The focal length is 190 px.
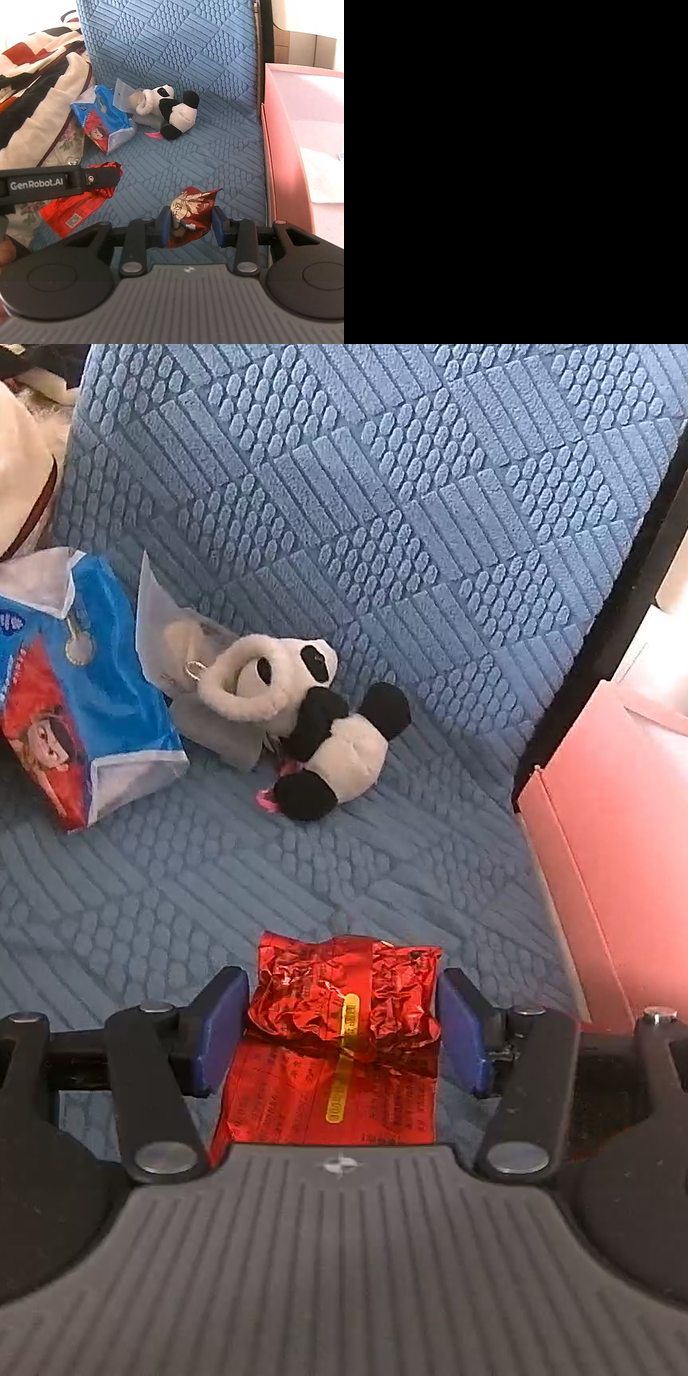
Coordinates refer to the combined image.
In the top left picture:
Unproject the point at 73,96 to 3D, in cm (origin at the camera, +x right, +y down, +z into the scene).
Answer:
(-21.3, -15.5, 35.4)

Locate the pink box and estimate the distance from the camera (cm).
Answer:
[277,164], 21.1 cm

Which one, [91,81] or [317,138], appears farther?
[91,81]

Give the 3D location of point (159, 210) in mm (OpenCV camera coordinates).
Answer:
(-18, 53, 266)

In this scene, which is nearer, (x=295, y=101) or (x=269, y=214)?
(x=269, y=214)

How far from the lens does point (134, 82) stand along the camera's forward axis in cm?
40.5

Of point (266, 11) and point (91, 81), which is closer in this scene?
point (266, 11)

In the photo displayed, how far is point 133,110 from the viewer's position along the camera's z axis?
1.283 ft

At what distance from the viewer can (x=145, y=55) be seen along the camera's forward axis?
1.125ft

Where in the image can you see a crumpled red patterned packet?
[191,212]

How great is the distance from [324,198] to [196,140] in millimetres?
234

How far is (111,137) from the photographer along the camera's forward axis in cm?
36.5

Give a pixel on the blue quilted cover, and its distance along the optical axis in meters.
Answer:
(176, 66), 0.348 meters

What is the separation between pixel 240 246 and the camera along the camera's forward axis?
68 mm

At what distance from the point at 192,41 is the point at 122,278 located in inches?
14.40

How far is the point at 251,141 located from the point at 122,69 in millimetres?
312

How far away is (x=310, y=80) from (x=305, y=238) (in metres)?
0.323

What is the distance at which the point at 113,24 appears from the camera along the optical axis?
29.8 centimetres

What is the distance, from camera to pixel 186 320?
0.121 feet

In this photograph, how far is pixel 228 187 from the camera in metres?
0.264
